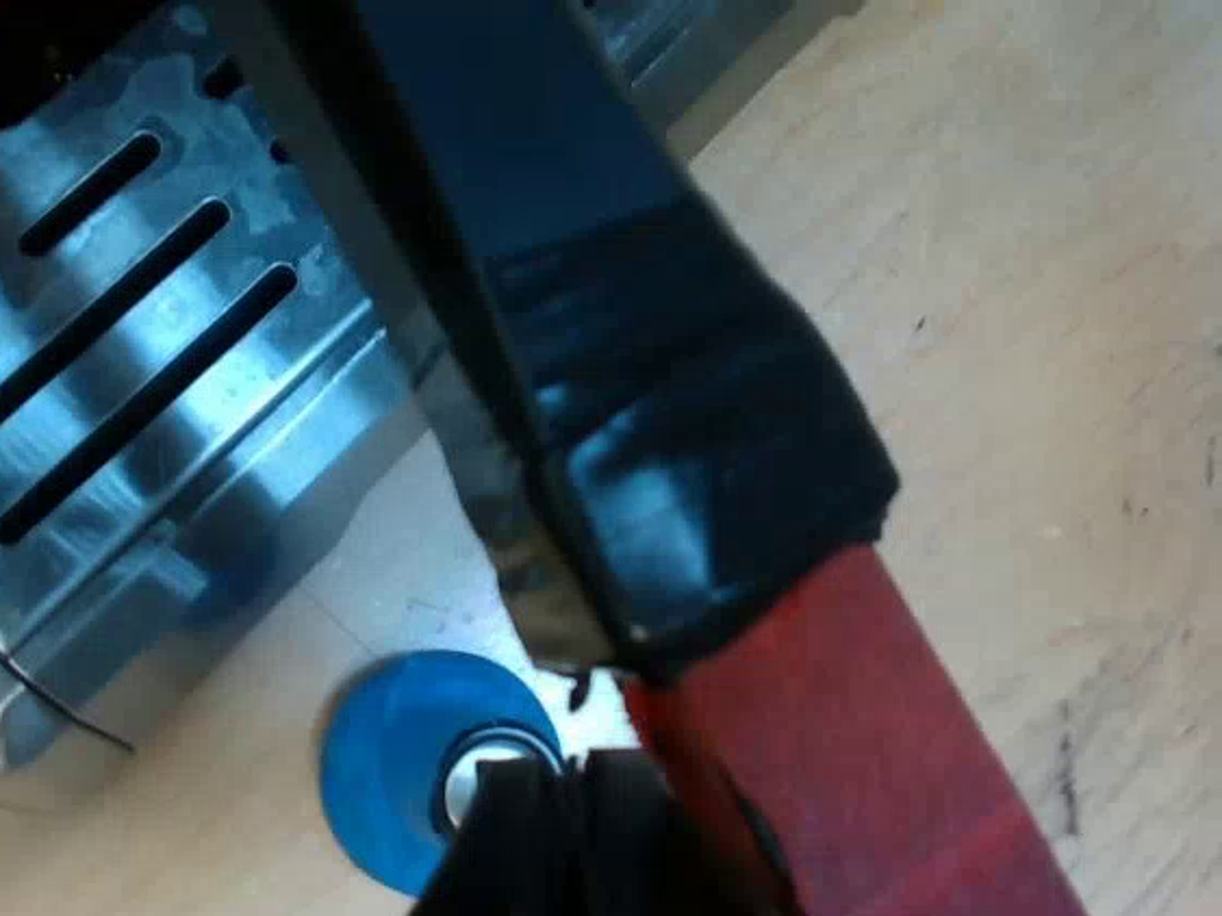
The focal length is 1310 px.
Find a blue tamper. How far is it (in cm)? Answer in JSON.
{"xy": [391, 769], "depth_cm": 25.7}
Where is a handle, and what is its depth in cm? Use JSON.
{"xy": [702, 415], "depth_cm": 9.6}
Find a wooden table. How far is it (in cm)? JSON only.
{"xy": [1049, 285], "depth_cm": 32.7}
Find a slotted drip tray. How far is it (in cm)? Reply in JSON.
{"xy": [96, 326], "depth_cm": 21.6}
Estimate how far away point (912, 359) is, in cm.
31.5
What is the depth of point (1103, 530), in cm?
32.2
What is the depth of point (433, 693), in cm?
26.2
